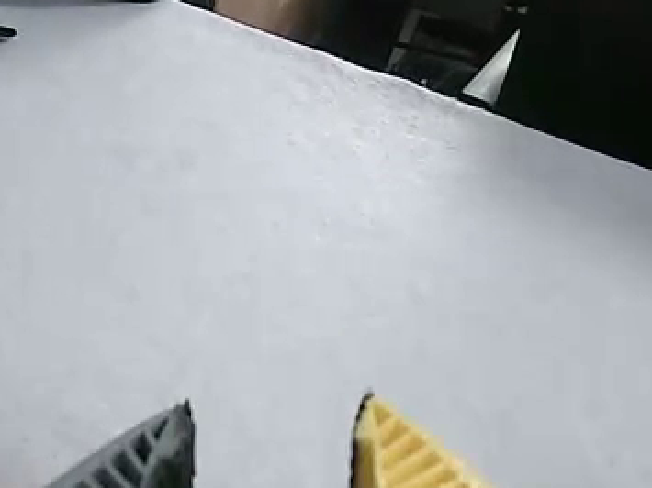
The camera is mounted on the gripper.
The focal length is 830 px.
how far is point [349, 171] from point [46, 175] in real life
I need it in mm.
145
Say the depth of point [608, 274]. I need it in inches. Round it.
15
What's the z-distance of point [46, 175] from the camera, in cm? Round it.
36
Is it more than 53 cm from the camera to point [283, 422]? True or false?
False.
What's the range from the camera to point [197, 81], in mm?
449
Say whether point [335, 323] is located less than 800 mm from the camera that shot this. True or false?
True.
